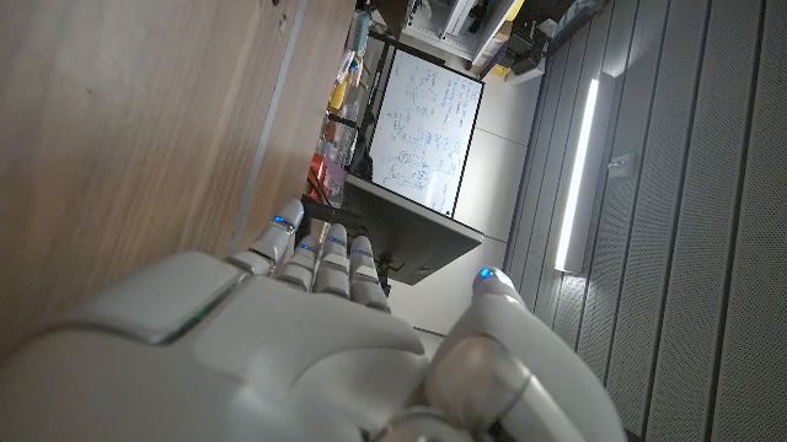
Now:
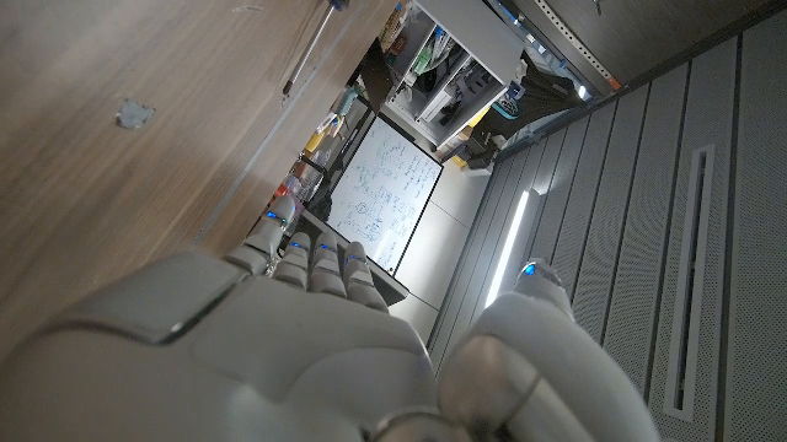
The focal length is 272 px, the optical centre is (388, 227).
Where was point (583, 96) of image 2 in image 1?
out of view
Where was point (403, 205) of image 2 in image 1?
[447, 141]
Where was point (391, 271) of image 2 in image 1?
[449, 214]
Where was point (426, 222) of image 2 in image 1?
[475, 153]
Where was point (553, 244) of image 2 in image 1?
[643, 137]
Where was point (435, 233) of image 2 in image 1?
[489, 162]
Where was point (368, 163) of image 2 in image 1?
[399, 107]
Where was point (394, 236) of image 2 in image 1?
[443, 177]
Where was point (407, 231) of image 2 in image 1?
[457, 168]
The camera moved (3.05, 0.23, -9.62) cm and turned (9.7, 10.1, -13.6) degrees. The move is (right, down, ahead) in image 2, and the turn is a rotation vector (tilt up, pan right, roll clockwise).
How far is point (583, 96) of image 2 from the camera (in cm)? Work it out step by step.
Same point in image 1: out of view, so can't triangulate
Estimated depth ≈ 213.0 cm
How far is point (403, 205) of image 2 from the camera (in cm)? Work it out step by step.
Same point in image 1: (447, 141)
Lens distortion: small
With the camera's turn undone = (447, 141) rotated by (-9.7, -10.1, 13.6) degrees = (409, 200)
Shift in x = 409 − 403 = 6 px, too small to triangulate
Estimated depth ≈ 236.5 cm
